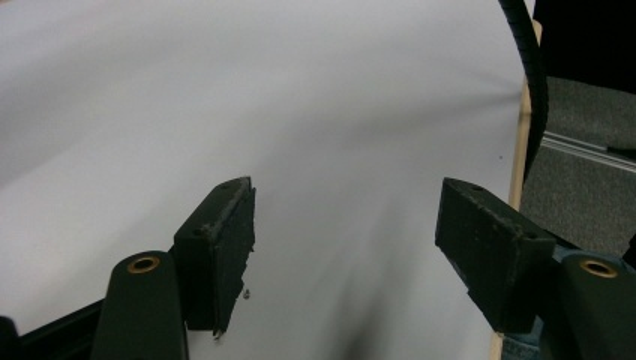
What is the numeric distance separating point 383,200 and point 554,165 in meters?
1.09

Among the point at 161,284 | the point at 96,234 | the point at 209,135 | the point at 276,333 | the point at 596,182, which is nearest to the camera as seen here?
the point at 161,284

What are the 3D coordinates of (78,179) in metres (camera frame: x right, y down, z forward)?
(-0.135, -0.001, 0.181)

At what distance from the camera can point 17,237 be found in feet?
0.52

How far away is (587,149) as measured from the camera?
1.05 meters

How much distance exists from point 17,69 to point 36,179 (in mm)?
136

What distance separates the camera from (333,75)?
0.25 meters

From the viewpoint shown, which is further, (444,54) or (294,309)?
(444,54)

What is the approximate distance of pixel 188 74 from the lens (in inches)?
9.89

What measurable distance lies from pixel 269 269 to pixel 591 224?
3.469ft

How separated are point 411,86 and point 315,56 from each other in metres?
0.08

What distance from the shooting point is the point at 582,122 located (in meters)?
1.14

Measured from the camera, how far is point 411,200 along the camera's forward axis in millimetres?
175

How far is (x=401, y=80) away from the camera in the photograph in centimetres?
24.8

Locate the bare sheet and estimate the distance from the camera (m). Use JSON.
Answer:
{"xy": [300, 113], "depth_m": 0.221}

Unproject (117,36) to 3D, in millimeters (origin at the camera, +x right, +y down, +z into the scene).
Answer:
(-179, -128, 289)

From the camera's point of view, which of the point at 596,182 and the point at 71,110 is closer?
the point at 71,110

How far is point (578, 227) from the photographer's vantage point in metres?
0.87
